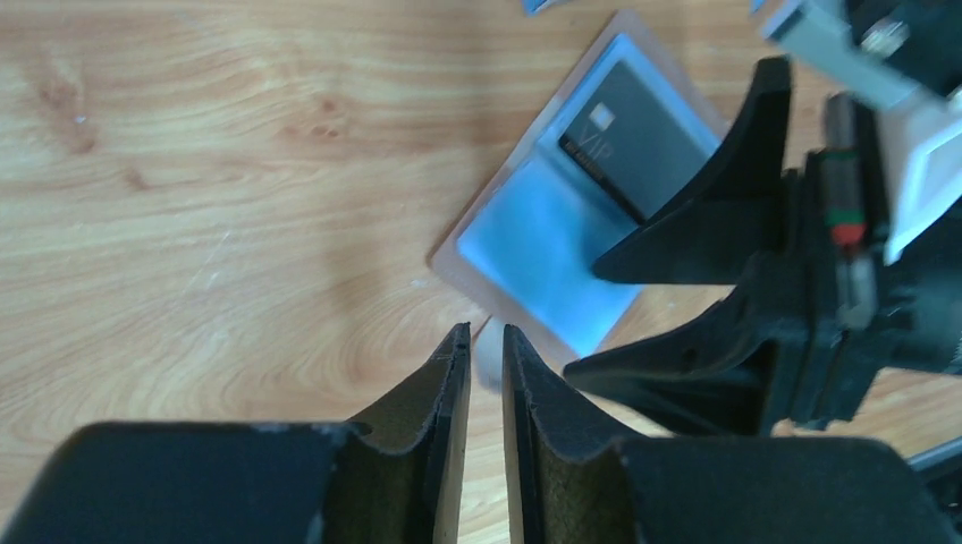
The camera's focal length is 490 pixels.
How big is the gap between the gripper tips and the dark grey credit card (mm)? A rough figure will do. Number only. -> 140
